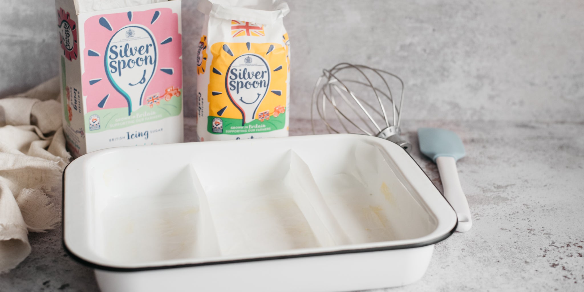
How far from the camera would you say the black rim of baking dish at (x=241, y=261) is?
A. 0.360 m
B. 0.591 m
B.
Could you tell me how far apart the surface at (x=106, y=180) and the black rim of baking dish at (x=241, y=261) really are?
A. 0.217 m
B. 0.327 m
A.
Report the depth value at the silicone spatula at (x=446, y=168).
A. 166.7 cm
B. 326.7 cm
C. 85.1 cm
C.
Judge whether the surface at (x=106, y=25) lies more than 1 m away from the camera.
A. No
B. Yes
A.
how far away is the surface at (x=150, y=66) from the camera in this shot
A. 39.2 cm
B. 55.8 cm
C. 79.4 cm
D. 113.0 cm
C.
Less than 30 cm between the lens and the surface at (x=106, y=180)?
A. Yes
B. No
B.
